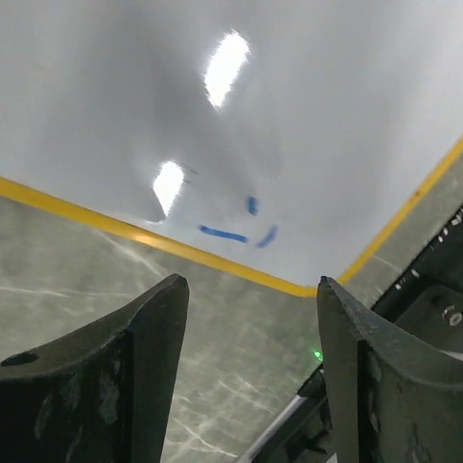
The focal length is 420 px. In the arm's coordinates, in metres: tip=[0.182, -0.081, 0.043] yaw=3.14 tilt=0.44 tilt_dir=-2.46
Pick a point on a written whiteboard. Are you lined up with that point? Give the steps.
Written whiteboard: at (244, 124)
Spot straight below the gripper: (224, 228)
Offset right in the image ≈ 0.010 m
Offset up in the image ≈ 0.045 m
Image right, in the arm's axes = (cos(yaw), sin(yaw)) = (cos(3.14), sin(3.14)) = (-1.000, 0.002)
Image up, in the arm's axes = (-sin(yaw), cos(yaw)) = (-0.002, -1.000)
Move = offset right × image right + offset up × image up = 0.010 × (-1.000, 0.002) + 0.045 × (-0.002, -1.000) = (-0.010, -0.045) m
New position = tip + move = (0.182, -0.081) + (-0.010, -0.045) = (0.172, -0.126) m
Distance to move = √((-0.010)² + (-0.045)²) = 0.046 m
Lined up (within 0.02 m)? 0.046 ≥ 0.02, so no
